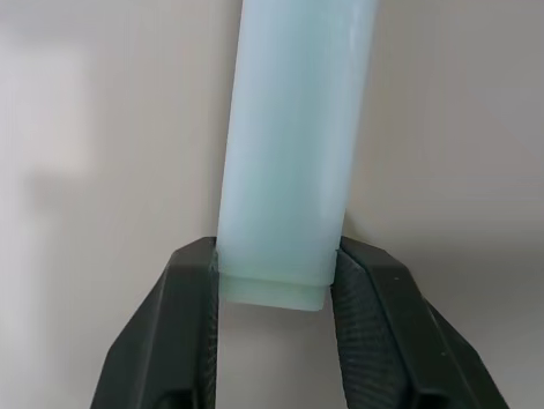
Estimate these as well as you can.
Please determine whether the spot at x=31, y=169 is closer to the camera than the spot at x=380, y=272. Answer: no
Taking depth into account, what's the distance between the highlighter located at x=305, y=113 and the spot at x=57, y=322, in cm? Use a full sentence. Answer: The straight-line distance between the highlighter located at x=305, y=113 and the spot at x=57, y=322 is 7.3 cm.
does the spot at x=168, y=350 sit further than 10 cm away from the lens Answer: no
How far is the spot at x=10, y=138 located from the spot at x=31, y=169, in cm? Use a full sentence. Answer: The distance from the spot at x=10, y=138 to the spot at x=31, y=169 is 0.9 cm.
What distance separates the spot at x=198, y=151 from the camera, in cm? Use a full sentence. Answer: From the viewpoint of this photo, the spot at x=198, y=151 is 9.5 cm away.
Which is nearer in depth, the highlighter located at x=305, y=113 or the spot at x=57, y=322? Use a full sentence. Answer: Depth-wise, of the highlighter located at x=305, y=113 and the spot at x=57, y=322, the nearer is the highlighter located at x=305, y=113.
